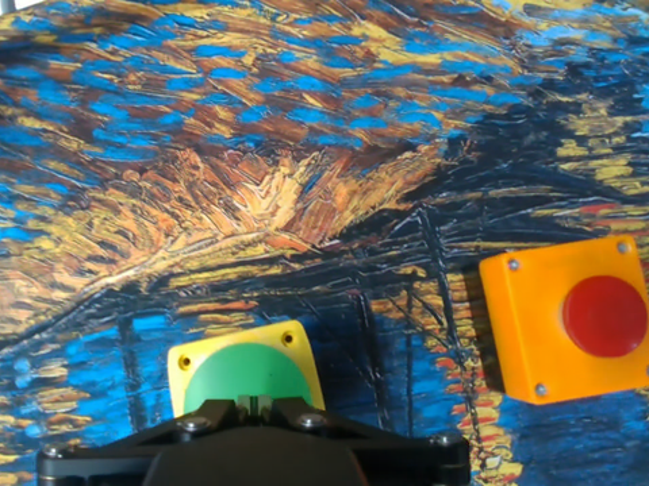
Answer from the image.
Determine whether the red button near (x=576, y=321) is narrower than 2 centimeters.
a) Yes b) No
b)
